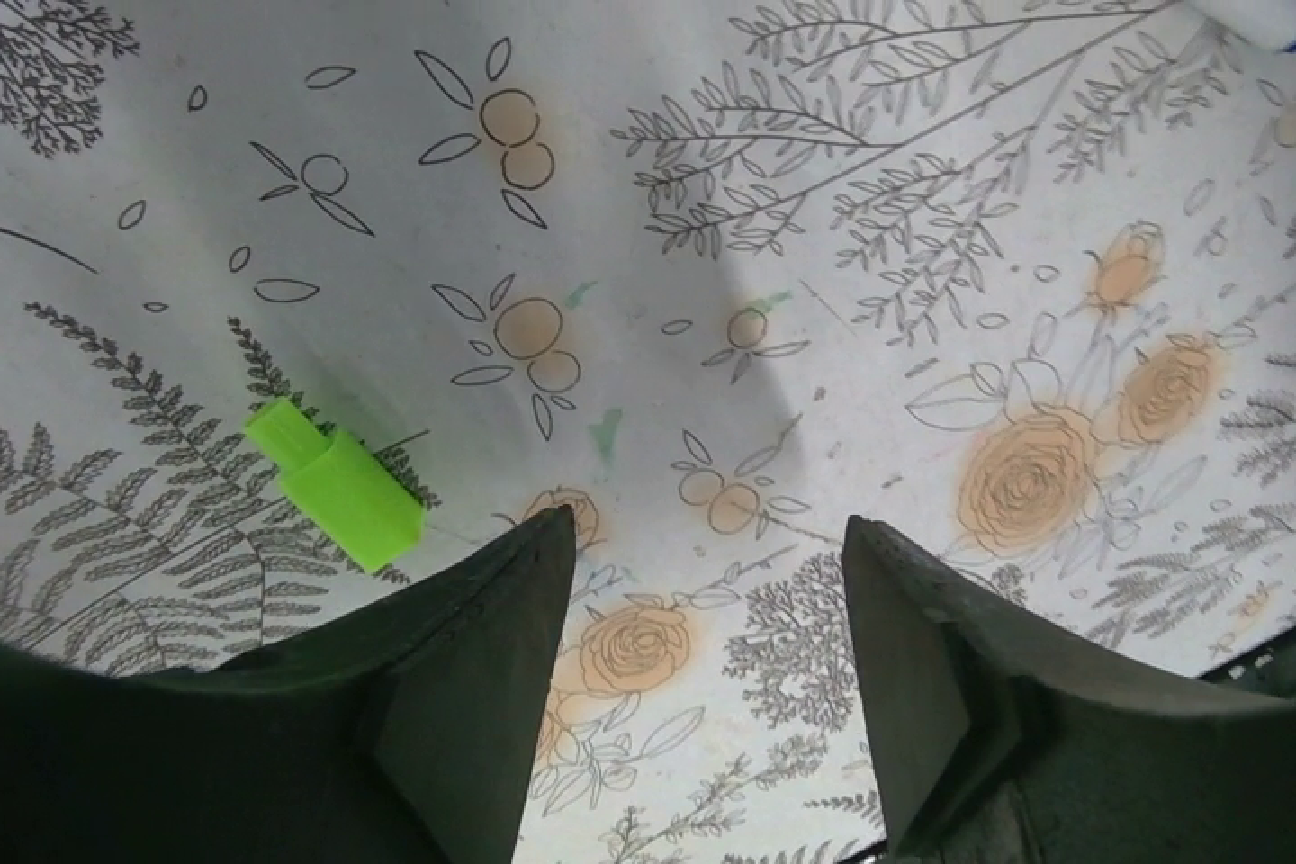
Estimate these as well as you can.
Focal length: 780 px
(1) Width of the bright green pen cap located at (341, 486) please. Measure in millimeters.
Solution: 16 mm
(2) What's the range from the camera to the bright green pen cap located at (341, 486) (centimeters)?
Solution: 14.3 cm
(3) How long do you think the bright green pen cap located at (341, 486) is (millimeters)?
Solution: 37 mm
